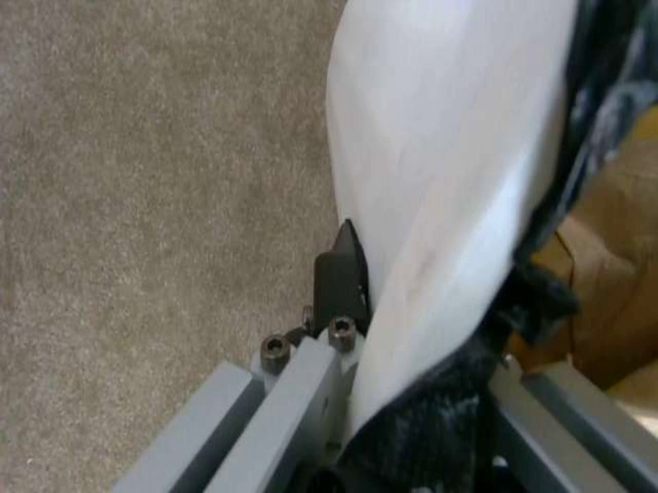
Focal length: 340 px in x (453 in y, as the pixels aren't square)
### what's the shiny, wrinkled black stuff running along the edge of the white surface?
it looks like black plastic, probably a bag liner.

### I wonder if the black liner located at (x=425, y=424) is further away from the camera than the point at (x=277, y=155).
No

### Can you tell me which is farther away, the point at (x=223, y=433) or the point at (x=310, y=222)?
The point at (x=310, y=222)

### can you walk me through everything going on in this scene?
a gripper with grey arms is reaching in from the bottom, with its fingers on either side of a smooth white surface edged with crinkled black plastic. on the right there's some brown, papery-looking material with a bit of yellow near it. the left side is mostly plain beige-brown carpet.

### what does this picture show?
a close-up of a gripper at the edge of something white lined with black plastic, with brown papery material on one side and carpet on the other.

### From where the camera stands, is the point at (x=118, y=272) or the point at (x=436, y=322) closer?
The point at (x=436, y=322)

